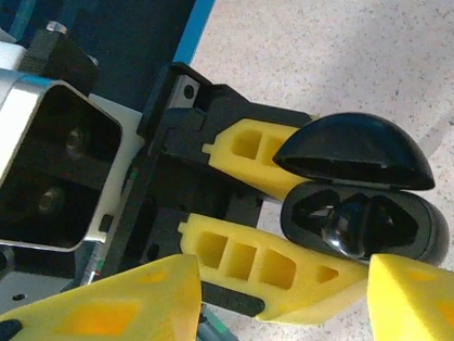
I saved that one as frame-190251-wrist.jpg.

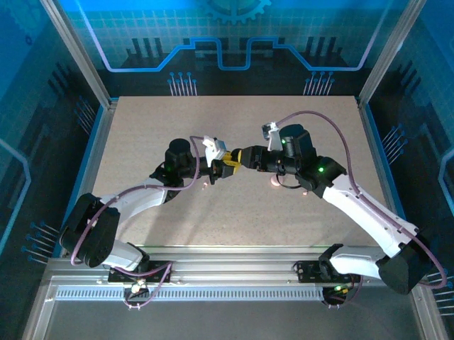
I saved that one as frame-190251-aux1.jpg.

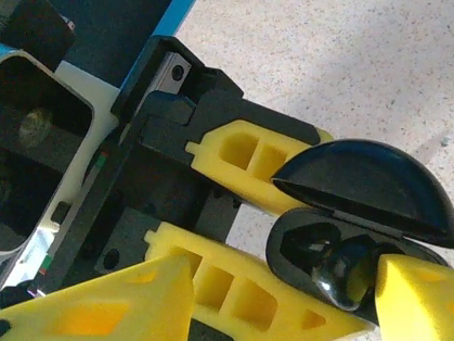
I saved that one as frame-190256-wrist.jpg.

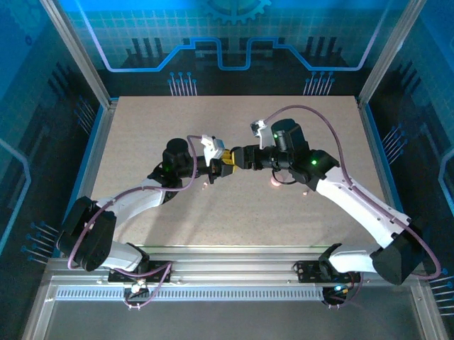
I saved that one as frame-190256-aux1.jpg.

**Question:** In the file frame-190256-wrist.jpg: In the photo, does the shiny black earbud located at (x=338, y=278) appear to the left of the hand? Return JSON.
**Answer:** {"value": false}

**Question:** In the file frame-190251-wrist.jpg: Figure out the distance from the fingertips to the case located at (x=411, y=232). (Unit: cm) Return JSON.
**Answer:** {"value_cm": 4.3}

